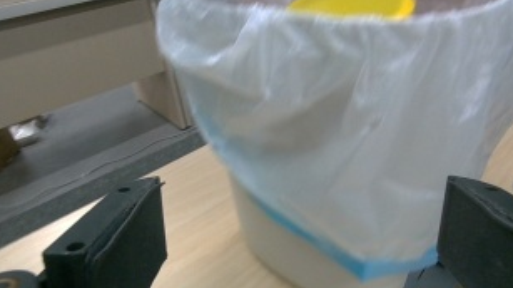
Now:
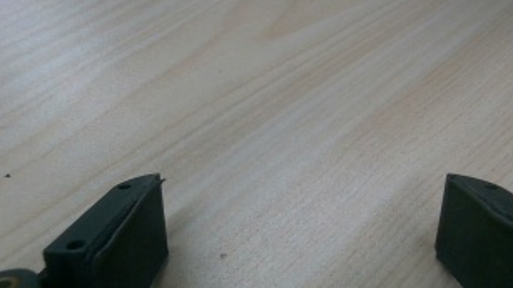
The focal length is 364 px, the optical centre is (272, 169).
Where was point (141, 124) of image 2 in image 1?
out of view
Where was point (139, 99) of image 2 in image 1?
out of view
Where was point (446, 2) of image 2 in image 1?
out of view
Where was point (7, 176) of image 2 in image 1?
out of view
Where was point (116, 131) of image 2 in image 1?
out of view
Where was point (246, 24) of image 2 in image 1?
out of view
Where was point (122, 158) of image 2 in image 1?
out of view
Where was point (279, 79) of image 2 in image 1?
out of view
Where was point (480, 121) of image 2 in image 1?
out of view
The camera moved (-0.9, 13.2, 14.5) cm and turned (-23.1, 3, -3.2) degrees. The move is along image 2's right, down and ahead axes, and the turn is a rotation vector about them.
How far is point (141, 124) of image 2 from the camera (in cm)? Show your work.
Match in image 1: out of view, so can't triangulate
Depth ≈ 12.6 cm
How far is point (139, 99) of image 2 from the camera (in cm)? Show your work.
Match in image 1: out of view, so can't triangulate
Depth ≈ 13.1 cm
